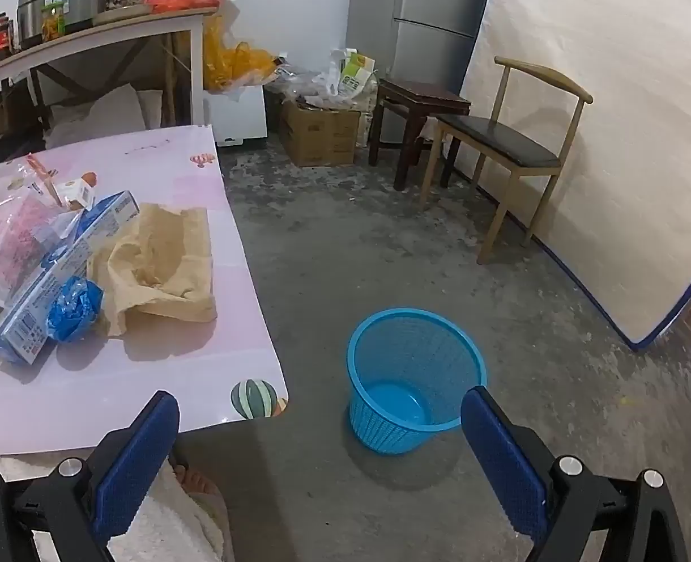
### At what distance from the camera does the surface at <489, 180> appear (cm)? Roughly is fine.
About 156 cm.

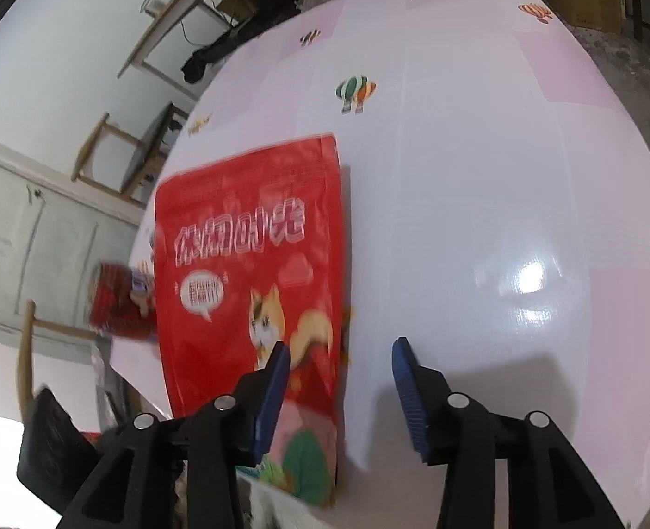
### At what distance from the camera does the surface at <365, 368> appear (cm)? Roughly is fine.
About 13 cm.

